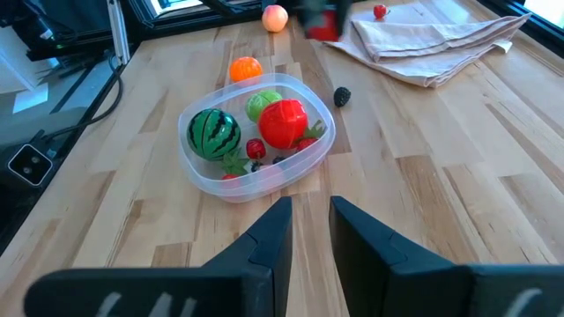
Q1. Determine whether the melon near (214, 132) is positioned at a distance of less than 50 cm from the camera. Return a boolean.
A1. True

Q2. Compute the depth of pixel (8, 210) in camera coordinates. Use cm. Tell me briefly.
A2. The estimated depth of pixel (8, 210) from the camera is 33.5 cm.

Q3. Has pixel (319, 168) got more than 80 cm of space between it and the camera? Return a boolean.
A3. False

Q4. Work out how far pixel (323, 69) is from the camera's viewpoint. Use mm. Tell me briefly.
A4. The camera sees pixel (323, 69) at a depth of 463 mm.

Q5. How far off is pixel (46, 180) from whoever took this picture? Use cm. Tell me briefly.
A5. The depth of pixel (46, 180) is 36.4 cm.

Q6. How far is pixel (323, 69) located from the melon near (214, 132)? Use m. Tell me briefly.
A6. The segment joining pixel (323, 69) and the melon near (214, 132) has a length of 0.241 m.

